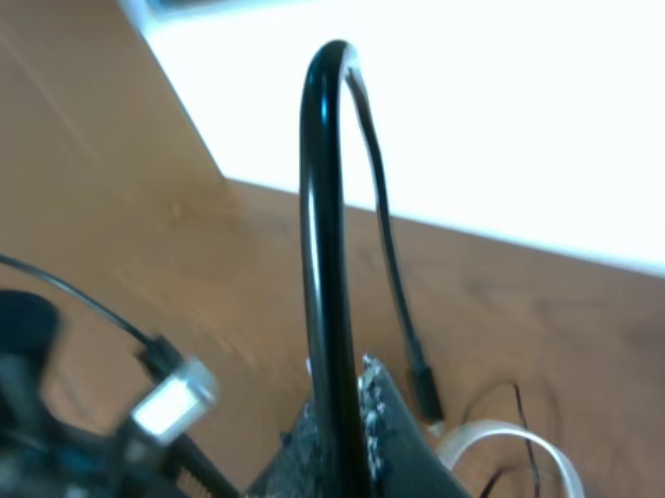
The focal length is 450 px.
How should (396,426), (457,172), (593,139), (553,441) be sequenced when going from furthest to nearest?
(457,172), (593,139), (553,441), (396,426)

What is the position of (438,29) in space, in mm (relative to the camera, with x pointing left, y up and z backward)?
(-121, 249, -504)

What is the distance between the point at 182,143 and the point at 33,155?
0.872 feet

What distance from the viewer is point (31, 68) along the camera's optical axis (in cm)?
74.0

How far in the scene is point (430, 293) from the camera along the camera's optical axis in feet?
1.99

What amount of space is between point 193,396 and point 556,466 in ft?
1.14

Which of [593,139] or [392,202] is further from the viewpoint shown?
[392,202]

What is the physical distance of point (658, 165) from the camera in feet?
1.49

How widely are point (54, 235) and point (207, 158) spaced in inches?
13.08

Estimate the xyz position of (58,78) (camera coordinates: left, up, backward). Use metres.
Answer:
(0.465, 0.291, -0.768)

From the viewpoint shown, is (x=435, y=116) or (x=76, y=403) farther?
(x=76, y=403)

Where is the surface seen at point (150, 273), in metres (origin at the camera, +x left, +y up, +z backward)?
(0.347, -0.046, -0.865)

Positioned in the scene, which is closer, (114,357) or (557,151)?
(557,151)

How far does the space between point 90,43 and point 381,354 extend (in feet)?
2.36

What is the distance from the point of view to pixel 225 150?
0.97 metres

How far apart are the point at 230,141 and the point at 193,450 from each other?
2.386ft

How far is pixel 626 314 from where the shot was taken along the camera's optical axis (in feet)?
1.62

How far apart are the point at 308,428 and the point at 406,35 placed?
1.805ft

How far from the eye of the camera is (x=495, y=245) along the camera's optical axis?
24.67 inches

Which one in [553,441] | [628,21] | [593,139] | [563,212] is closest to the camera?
[628,21]

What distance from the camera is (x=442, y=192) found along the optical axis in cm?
67.1

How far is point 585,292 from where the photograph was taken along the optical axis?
0.53 metres

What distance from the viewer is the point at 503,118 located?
0.53 metres
